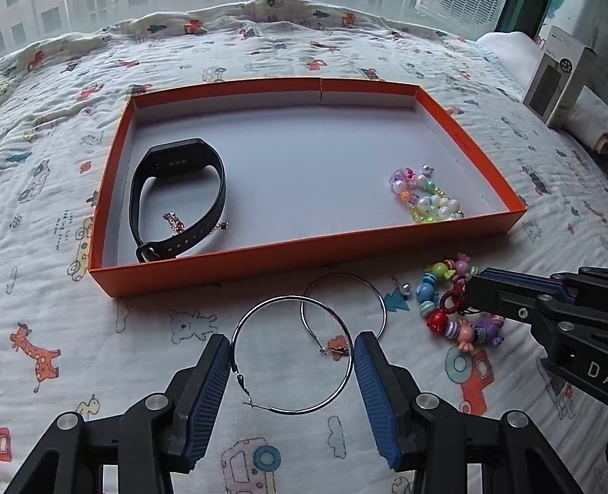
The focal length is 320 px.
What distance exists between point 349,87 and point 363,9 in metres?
0.389

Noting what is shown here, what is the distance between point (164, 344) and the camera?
5.99 inches

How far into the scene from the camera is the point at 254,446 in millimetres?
128

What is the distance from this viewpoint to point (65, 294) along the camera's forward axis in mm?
158

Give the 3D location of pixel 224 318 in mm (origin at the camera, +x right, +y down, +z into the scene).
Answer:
(-43, 39, 165)

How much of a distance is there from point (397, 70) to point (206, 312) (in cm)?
42.6

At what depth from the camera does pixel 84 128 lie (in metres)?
0.254

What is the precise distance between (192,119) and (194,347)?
213 mm

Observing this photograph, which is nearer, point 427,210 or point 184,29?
point 427,210

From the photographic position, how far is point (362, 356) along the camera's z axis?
0.366ft

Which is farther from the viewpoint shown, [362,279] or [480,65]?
[480,65]

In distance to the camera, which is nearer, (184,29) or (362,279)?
(362,279)

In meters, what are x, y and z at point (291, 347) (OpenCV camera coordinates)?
(-0.007, 0.052, 0.160)

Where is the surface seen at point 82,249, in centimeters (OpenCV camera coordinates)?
(-15.1, 0.0, 17.9)

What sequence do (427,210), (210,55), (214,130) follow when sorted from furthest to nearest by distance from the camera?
(210,55), (214,130), (427,210)

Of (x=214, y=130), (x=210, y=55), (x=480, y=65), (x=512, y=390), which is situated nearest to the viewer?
(x=512, y=390)

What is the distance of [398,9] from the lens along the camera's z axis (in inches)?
20.44

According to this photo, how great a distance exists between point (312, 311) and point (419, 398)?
10.0 centimetres

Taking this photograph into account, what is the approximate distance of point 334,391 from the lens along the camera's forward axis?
0.489ft

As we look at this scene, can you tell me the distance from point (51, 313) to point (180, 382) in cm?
13.3

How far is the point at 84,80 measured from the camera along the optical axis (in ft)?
1.001

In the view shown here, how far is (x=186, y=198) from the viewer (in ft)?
0.694

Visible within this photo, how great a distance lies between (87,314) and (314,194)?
0.173m
